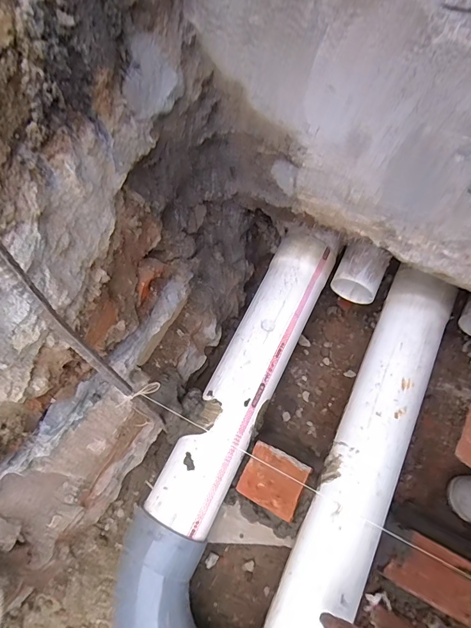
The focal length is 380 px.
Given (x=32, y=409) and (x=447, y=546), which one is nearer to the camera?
(x=32, y=409)

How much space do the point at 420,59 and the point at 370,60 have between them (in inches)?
1.89

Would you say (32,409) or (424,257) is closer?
(32,409)

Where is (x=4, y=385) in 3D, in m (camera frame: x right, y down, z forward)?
(-0.245, 0.076, 0.406)

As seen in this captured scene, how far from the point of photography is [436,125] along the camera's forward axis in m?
0.416

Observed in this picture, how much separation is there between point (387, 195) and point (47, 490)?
2.236 feet

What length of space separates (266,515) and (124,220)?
1.705 ft

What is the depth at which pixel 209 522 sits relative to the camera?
606 mm

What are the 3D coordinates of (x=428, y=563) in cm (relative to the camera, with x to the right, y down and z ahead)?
(33.4, 43.2, 66.3)

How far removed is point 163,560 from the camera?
0.564 m

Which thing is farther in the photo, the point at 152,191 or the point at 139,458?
the point at 139,458

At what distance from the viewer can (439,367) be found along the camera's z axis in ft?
2.882

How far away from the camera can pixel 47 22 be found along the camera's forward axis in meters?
0.293

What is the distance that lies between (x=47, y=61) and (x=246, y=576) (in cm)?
80.1

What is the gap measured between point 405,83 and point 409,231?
0.221 meters

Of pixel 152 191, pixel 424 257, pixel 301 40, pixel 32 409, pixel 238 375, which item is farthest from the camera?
pixel 238 375

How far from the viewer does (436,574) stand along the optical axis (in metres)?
0.656

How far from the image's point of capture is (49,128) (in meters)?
0.329

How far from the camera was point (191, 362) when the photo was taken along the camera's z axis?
30.27 inches

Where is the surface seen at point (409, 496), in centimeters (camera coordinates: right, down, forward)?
(36.2, 38.0, 79.8)

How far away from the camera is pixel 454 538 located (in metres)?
0.723

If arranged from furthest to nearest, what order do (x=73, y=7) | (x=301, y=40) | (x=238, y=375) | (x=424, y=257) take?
1. (x=238, y=375)
2. (x=424, y=257)
3. (x=301, y=40)
4. (x=73, y=7)

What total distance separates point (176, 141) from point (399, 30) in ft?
0.904
